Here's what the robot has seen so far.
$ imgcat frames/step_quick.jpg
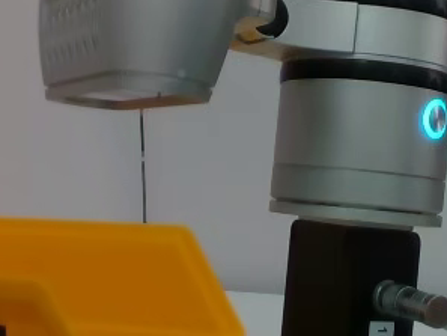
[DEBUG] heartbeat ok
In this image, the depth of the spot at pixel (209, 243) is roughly 90.3 centimetres.
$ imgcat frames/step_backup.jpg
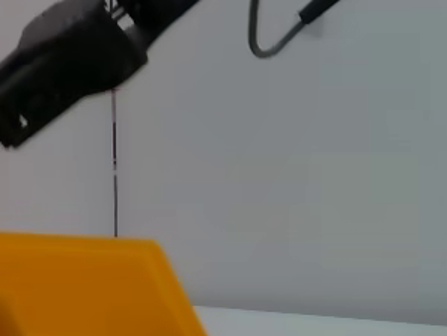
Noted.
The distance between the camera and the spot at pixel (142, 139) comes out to 90.1 centimetres.
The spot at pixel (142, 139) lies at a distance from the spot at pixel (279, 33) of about 17.0 centimetres.
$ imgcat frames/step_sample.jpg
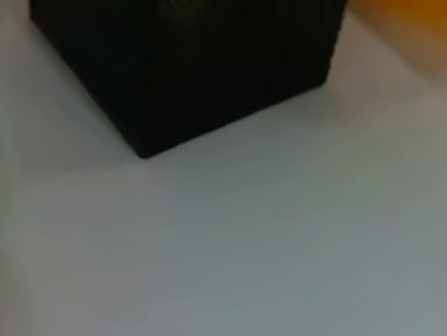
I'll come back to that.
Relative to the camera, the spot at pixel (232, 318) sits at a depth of 24.8 centimetres.
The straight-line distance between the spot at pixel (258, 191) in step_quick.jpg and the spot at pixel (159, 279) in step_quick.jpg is 35.8 centimetres.
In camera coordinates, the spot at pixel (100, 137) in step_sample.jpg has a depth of 28.5 centimetres.
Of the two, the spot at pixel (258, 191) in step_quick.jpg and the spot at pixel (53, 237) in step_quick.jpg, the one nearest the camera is the spot at pixel (53, 237) in step_quick.jpg.
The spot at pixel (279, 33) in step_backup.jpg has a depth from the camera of 84.5 centimetres.
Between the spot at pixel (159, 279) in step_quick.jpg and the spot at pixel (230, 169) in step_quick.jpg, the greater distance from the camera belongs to the spot at pixel (230, 169) in step_quick.jpg.
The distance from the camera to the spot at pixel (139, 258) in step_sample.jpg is 25.7 centimetres.
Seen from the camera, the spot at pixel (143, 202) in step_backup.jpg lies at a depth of 90.5 centimetres.
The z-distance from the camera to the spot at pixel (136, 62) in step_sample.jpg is 25.3 centimetres.
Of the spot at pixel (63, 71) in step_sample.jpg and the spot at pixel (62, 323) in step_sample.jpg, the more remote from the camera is the spot at pixel (63, 71) in step_sample.jpg.
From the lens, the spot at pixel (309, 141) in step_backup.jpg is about 84.1 centimetres away.
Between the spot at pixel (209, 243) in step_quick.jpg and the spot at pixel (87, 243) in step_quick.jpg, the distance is 36.1 centimetres.
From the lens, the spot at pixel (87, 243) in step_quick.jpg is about 54.9 centimetres away.
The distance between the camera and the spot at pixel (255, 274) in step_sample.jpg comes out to 25.8 centimetres.
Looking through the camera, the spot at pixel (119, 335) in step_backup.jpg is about 52.5 centimetres away.
